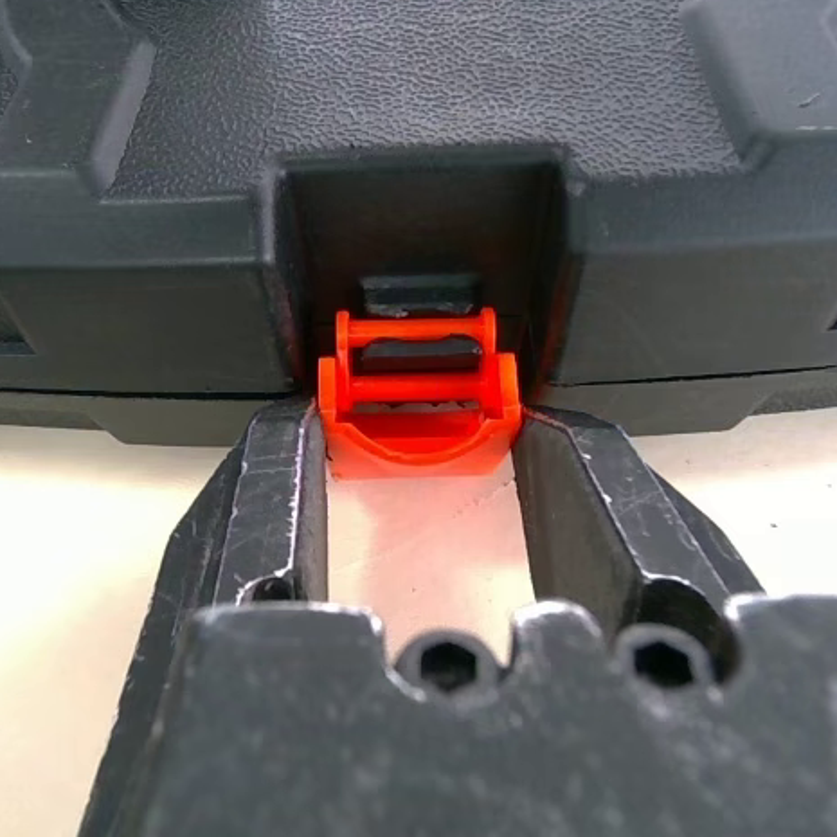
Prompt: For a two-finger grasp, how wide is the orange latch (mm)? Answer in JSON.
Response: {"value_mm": 27}

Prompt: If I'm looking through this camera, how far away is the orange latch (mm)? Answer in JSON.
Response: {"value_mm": 106}

